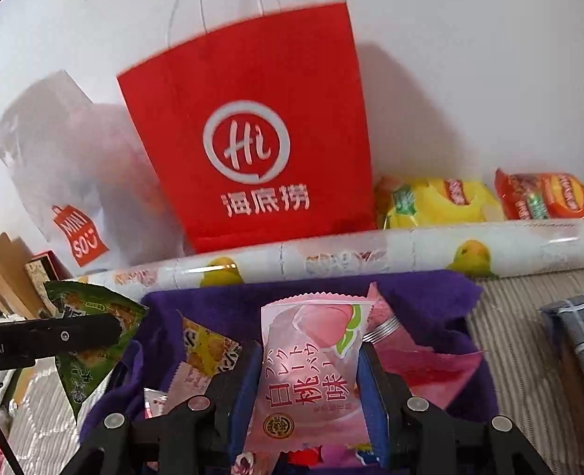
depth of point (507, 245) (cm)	22.6
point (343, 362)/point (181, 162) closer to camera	point (343, 362)
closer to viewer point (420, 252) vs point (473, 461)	point (473, 461)
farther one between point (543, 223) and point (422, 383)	point (543, 223)
